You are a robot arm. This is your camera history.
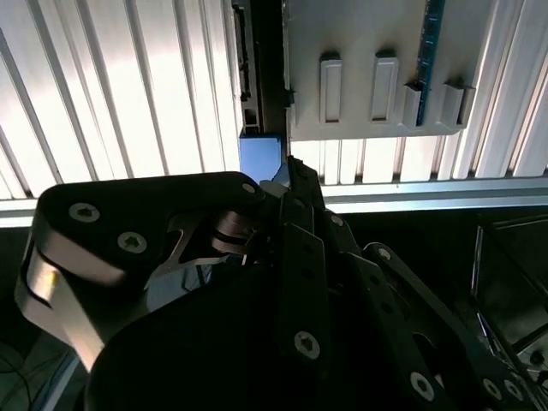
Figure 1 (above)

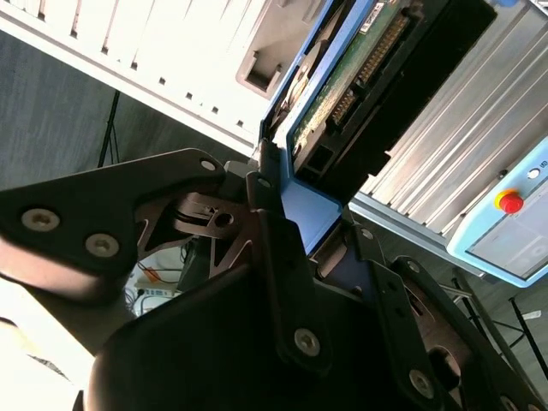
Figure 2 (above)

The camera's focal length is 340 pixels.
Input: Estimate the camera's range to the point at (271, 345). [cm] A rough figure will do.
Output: 7 cm
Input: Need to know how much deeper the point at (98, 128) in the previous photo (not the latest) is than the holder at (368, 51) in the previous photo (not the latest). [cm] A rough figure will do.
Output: 4 cm
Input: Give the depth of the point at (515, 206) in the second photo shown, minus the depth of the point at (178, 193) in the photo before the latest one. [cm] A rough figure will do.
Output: 40 cm
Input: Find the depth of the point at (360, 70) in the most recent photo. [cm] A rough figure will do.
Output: 11 cm
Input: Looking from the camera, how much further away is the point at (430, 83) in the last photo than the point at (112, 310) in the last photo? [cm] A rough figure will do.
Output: 4 cm
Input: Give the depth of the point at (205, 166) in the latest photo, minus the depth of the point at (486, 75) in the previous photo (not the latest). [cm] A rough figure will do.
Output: -19 cm
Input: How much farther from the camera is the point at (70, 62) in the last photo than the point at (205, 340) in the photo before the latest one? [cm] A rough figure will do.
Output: 38 cm
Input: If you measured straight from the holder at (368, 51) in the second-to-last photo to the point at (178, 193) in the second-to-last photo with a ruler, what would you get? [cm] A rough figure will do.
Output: 25 cm
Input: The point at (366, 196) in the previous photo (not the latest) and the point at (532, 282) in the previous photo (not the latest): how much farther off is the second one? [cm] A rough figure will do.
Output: 57 cm
